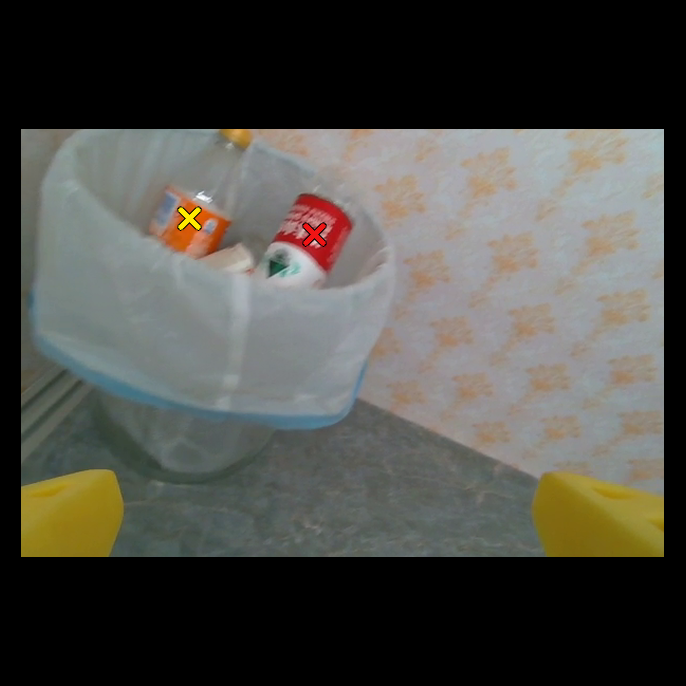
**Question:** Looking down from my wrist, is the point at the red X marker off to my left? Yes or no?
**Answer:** Yes

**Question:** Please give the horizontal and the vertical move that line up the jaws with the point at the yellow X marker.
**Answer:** 12.9 centimetres left, then 0.3 centimetres up

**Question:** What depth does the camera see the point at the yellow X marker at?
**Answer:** 38.7 centimetres

